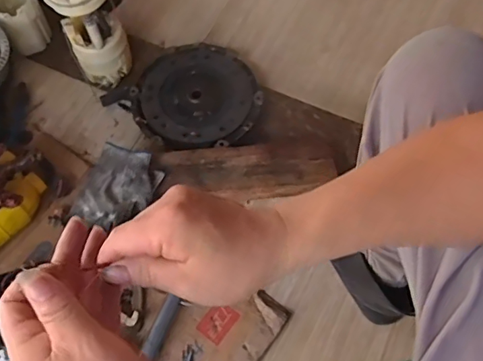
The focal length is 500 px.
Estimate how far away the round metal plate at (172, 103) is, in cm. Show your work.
Opposite edges: (100, 97), (263, 97)
Actual span ≈ 32.1 cm
Apparent span = 263 - 100 = 163 px
Depth = focal length · actual span / apparent span = 500 · 32.1 / 163 = 98.5 cm
